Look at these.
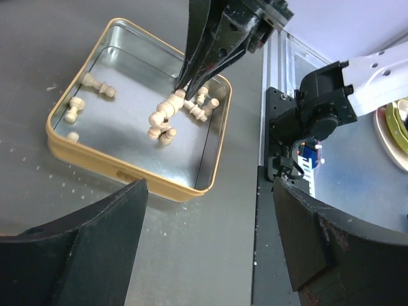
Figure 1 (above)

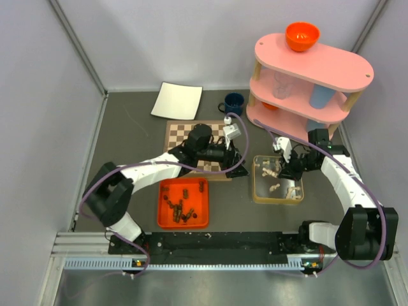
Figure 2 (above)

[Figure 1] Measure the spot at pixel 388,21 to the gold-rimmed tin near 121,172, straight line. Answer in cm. 68.3
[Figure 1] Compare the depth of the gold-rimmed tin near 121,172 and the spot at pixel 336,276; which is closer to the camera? spot at pixel 336,276
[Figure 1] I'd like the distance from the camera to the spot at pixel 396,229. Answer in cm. 54.3
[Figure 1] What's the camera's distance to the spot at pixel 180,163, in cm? 33.9
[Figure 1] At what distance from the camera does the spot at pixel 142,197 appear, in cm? 14.1
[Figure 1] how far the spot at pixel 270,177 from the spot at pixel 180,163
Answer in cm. 15.8
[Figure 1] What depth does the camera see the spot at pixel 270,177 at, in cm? 40.7
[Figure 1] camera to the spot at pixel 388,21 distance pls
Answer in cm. 57.5
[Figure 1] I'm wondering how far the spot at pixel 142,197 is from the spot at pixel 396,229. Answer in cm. 62.2
